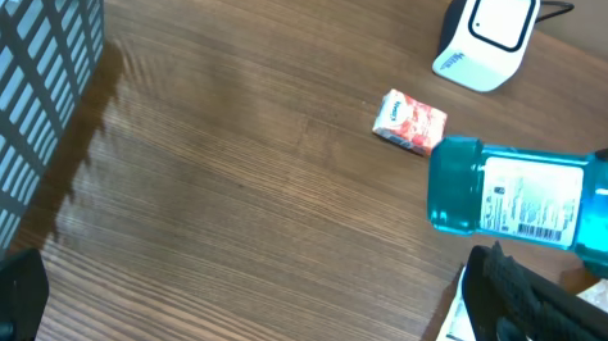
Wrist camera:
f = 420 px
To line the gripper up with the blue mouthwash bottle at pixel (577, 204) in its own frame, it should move 8.2 in to the right and 3.7 in down.
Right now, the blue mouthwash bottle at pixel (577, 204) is 10.7 in from the gripper tips.
